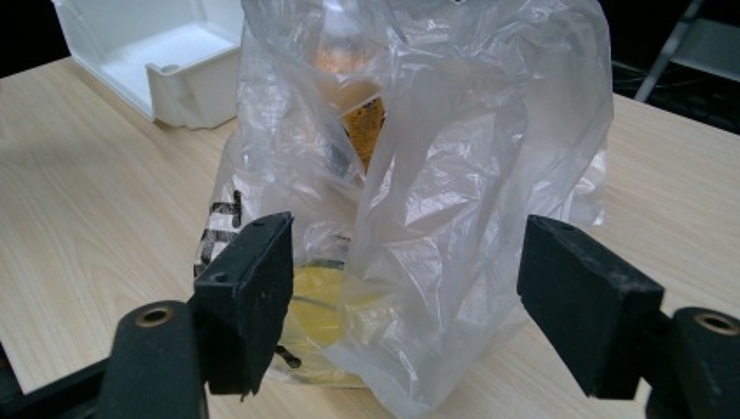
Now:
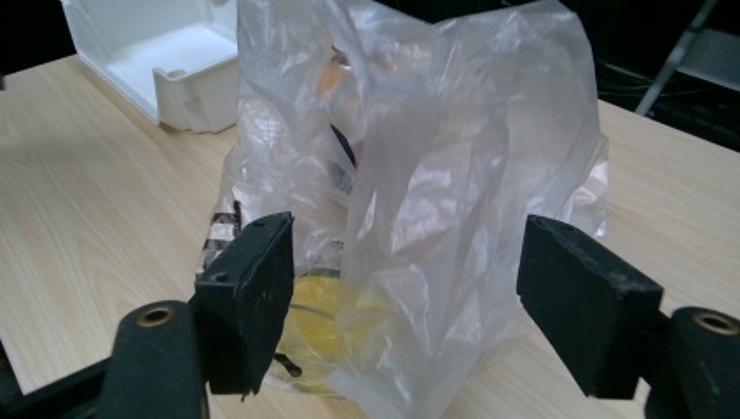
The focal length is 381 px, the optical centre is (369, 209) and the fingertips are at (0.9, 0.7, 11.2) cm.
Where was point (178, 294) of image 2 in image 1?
[177, 288]
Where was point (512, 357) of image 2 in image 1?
[515, 340]
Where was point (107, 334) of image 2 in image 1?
[106, 329]
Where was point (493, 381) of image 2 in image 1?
[497, 365]
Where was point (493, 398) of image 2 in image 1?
[497, 382]
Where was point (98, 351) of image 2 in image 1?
[97, 347]
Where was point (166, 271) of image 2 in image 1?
[164, 265]
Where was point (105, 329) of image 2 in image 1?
[104, 324]
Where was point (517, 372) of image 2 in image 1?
[520, 354]
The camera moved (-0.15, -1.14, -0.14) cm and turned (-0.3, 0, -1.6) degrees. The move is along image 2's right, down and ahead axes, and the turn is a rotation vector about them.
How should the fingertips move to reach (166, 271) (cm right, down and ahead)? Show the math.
Match in image 1: (164, 265)
Lens distortion: small
Without the rotation = (164, 265) rotated by (0.3, 0, 1.6) degrees = (163, 257)
Disparity in y = 257 - 271 = -14 px
Pixels from centre = 257 - 209 = 48 px
Depth = (focal length × move down - pixels from centre × move ahead) / disparity = (381 × (-1.14) - 48 × (-0.14)) / (-14) = (-434.34 - (-6.72)) / (-14) = -427.62 / (-14) = 30.5 cm
Right of the camera ≈ -16.4 cm
Down from the camera ≈ 5.0 cm
From the fingertips = (right, down, depth) - fingertips = (-16.4, 5.0, 30.5) - (0.9, 0.7, 11.2) = (-17.3, 4.3, 19.3) cm
Between the fingers? no
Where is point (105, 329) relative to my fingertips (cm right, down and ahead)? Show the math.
Match in image 1: (104, 324)
Lens distortion: small
Without the rotation = (104, 324) rotated by (0.3, 0, 1.6) degrees = (101, 314)
Disparity in y = 314 - 329 = -15 px
Pixels from centre = 314 - 209 = 105 px
Depth = (focal length × move down - pixels from centre × move ahead) / disparity = (381 × (-1.14) - 105 × (-0.14)) / (-15) = (-434.34 - (-14.7)) / (-15) = -419.64 / (-15) = 28.0 cm
Right of the camera ≈ -19.7 cm
Down from the camera ≈ 8.9 cm
From the fingertips = (right, down, depth) - fingertips = (-19.7, 8.9, 28.0) - (0.9, 0.7, 11.2) = (-20.6, 8.2, 16.8) cm
Between the fingers? no
